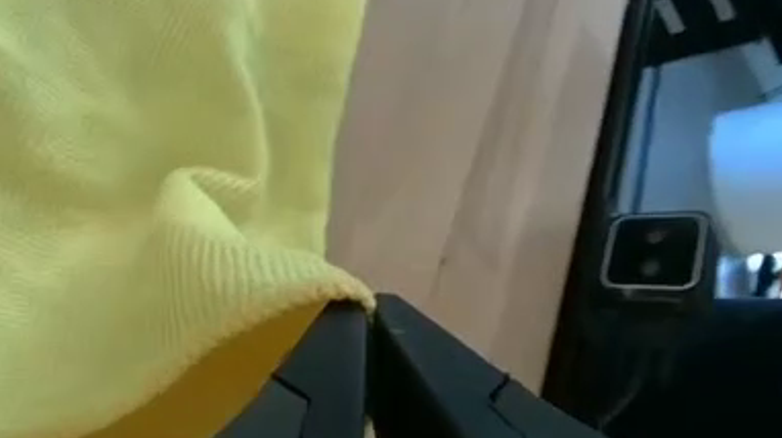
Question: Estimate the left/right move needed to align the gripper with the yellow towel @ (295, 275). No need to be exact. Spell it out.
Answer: ten millimetres left

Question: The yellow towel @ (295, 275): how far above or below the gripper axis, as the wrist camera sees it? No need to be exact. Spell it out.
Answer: eleven millimetres up

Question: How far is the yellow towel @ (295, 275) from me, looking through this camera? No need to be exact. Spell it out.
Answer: one hundred five millimetres

